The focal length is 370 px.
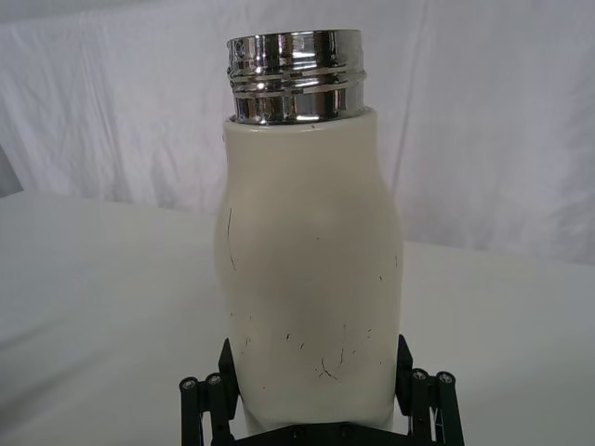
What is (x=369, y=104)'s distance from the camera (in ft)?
1.499

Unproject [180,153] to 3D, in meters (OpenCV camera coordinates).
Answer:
(-0.200, -0.125, 0.609)

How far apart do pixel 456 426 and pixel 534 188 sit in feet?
1.269

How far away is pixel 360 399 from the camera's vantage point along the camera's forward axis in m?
0.134

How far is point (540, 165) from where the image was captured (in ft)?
1.360

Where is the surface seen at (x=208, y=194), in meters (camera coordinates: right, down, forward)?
(-0.156, -0.058, 0.622)

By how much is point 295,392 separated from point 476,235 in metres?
0.418

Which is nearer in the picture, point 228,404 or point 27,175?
point 228,404

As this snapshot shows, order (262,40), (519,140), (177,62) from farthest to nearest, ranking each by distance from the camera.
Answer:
(177,62) > (519,140) > (262,40)

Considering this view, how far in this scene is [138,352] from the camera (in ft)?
1.012

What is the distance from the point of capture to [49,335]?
33.6 cm

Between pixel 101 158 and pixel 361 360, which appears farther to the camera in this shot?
pixel 101 158

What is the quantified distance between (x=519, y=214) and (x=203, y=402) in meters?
0.437

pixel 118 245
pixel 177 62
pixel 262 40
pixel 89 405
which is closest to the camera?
pixel 262 40

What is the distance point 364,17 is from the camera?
1.379 ft

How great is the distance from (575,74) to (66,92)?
30.04 inches

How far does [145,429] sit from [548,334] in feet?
1.036

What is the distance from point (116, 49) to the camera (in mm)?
575

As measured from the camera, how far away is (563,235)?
43.6 cm

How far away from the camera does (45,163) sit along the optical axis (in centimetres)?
76.1

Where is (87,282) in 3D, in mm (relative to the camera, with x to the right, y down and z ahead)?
(-242, 62, 413)

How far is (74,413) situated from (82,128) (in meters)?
0.580

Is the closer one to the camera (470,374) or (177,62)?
(470,374)
